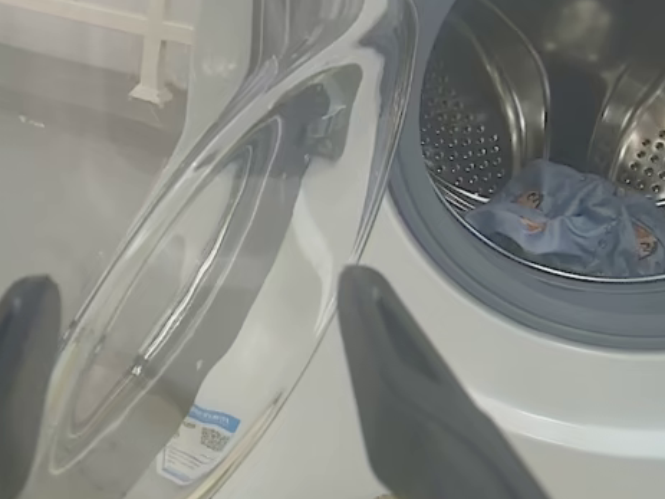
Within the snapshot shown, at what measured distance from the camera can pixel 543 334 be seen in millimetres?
528

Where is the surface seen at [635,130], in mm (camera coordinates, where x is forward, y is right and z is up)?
(764, 309, 125)

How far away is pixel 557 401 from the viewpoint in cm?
54.8

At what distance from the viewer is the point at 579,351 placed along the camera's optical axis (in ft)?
1.738

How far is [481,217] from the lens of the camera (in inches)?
23.24

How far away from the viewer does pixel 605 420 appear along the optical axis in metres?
0.548

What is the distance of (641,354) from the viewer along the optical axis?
0.523 meters

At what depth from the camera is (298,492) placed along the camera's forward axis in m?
0.622

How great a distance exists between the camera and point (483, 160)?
2.401 feet

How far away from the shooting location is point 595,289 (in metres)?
0.549
